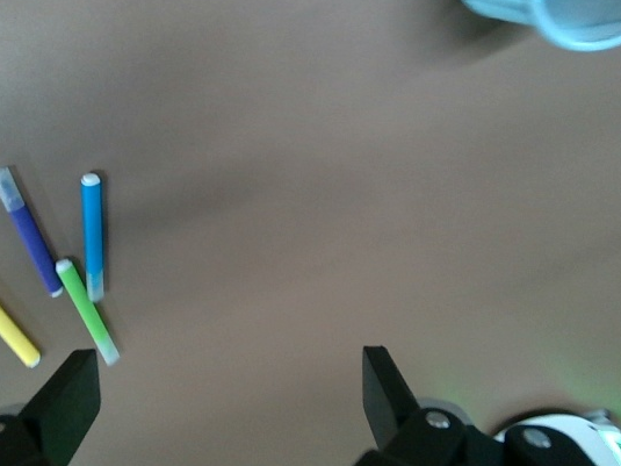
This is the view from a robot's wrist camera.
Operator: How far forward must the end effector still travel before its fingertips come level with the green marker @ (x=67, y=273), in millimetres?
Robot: roughly 250 millimetres
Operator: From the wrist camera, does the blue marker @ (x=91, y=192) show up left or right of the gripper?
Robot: left
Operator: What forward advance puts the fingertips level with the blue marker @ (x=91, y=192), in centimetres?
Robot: roughly 21.8 centimetres
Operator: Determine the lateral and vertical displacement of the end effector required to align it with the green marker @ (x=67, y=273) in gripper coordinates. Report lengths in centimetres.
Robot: 16.6 centimetres to the left, 4.6 centimetres down
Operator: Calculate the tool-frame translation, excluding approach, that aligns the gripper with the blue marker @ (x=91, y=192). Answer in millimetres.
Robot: 129 millimetres to the left, 34 millimetres up
